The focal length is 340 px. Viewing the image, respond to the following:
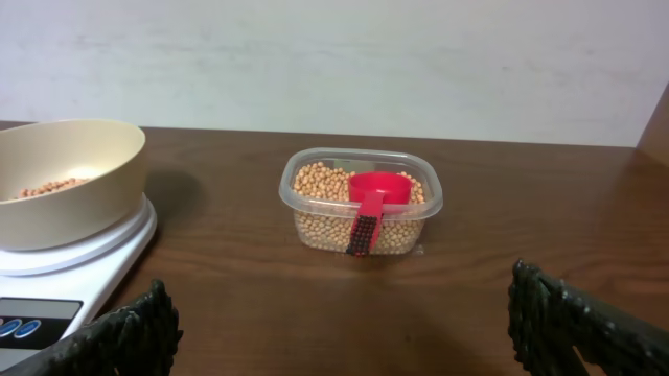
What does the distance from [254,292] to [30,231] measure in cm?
17.9

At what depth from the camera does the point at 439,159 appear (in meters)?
0.549

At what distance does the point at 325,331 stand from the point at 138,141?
257 mm

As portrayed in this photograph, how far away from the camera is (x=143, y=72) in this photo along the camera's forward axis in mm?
563

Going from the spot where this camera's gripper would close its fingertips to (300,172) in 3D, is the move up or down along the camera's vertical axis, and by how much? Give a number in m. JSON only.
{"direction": "up", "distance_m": 0.049}

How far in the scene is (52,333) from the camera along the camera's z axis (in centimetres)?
24.2

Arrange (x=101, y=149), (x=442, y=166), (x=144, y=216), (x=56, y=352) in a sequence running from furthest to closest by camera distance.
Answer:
(x=442, y=166) → (x=101, y=149) → (x=144, y=216) → (x=56, y=352)

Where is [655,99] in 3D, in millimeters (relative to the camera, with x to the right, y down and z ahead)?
(559, -149, 580)

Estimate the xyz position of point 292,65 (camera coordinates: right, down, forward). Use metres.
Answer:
(-0.064, -0.198, 0.555)

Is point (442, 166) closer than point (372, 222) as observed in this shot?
No

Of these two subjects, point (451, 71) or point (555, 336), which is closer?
point (555, 336)

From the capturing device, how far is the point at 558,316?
0.238 ft

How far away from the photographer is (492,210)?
1.402ft

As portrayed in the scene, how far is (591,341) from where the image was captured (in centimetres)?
6.4

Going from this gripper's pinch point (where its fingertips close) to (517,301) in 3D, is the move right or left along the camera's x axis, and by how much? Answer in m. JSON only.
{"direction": "right", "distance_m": 0.048}

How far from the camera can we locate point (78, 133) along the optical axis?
0.369 m

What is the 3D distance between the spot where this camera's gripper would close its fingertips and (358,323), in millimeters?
204

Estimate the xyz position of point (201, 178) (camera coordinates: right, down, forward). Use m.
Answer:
(-0.181, -0.011, 0.471)

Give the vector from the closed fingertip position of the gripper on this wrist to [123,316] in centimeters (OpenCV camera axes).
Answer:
(-4.9, -0.4, -1.5)

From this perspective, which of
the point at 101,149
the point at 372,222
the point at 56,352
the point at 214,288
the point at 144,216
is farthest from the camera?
the point at 101,149

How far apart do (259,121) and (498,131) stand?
0.429 meters

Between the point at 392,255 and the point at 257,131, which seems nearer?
the point at 392,255

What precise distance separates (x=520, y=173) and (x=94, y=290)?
0.548 metres

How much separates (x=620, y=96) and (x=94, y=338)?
2.521 ft

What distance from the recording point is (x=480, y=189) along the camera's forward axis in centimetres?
47.2

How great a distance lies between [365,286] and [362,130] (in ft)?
1.165

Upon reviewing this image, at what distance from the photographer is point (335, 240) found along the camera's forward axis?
13.25 inches
